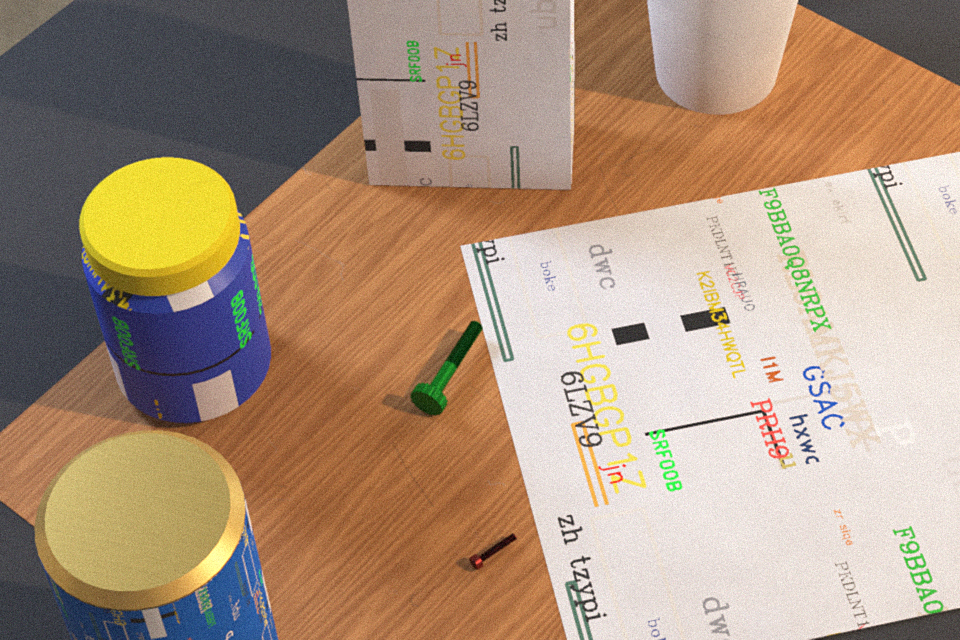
distant one of pixel <237, 170>, the jar @ <175, 289> ... Pixel <237, 170>
distance camera to pixel <124, 283> ... 74.3 centimetres
camera-to-bolt @ <491, 551> distance ... 76.7 centimetres
pixel <431, 82> distance from viewpoint ... 83.2 centimetres
real distance the jar @ <175, 289> to the bolt @ <491, 551> ... 15.1 centimetres
pixel <602, 399> distance to camera ... 81.2 centimetres
distance pixel <508, 295> to pixel <124, 283> ... 17.3 centimetres
pixel <508, 295> z-depth ... 84.5 centimetres
